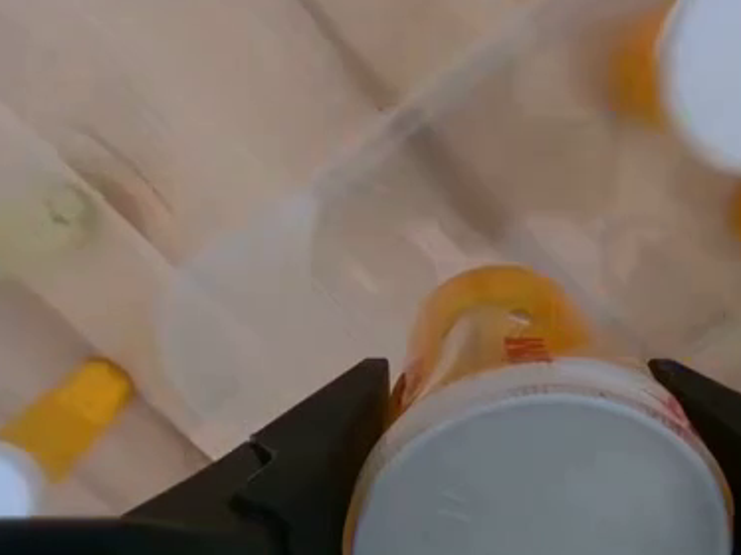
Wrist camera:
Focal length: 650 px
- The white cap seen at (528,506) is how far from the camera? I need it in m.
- 0.07 metres
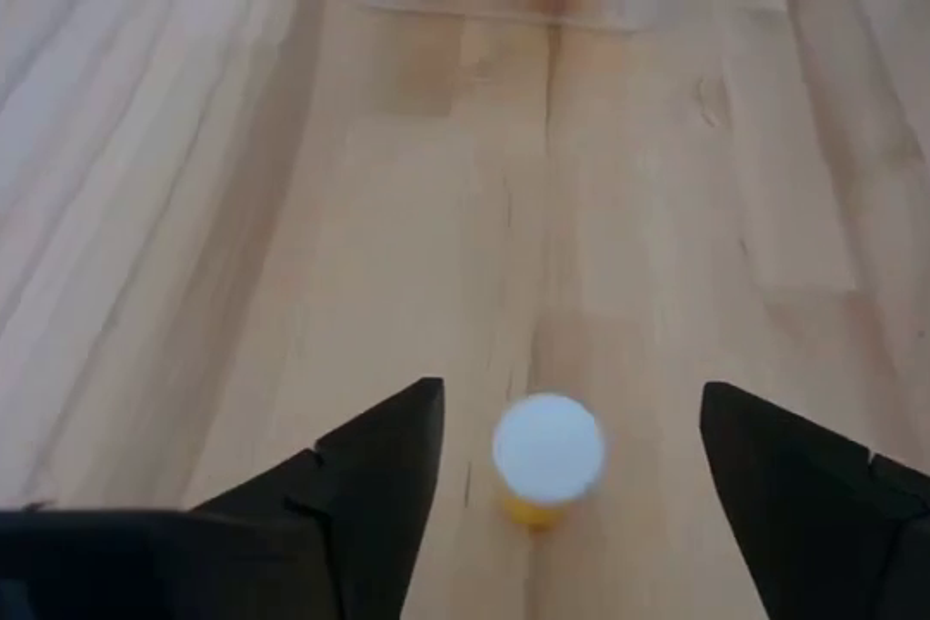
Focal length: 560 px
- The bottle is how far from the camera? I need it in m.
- 0.13 metres
